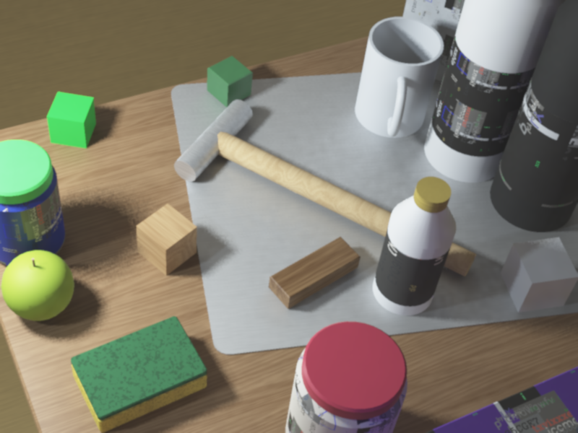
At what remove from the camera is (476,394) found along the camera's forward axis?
2.816 ft

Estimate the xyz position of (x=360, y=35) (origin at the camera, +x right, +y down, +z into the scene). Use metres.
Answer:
(0.168, -0.424, 2.247)

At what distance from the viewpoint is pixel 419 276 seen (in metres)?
0.86

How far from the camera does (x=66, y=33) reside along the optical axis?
216.1 cm

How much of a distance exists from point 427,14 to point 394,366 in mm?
484

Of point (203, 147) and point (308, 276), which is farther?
point (203, 147)

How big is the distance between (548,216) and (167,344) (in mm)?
406

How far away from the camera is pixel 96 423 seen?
31.67 inches

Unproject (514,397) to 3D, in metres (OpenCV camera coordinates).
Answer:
(0.122, 0.098, 0.519)

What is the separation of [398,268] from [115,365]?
26.1cm

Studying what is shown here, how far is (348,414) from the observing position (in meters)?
0.71

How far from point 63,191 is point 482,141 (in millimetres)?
427

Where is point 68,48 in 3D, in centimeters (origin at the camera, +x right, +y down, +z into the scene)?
(-48.8, -37.3, 212.9)

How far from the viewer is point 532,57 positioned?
35.27 inches

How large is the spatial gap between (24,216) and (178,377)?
0.20m

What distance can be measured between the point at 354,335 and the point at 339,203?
239 mm

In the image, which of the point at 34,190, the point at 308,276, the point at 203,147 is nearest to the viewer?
the point at 34,190

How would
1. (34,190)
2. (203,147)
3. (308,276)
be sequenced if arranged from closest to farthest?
1. (34,190)
2. (308,276)
3. (203,147)

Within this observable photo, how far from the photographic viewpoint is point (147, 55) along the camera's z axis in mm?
2137

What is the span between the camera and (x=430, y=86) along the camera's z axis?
1.02 meters

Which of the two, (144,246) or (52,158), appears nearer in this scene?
(144,246)

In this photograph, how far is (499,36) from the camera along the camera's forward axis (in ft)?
2.87

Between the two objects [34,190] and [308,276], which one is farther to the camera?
[308,276]
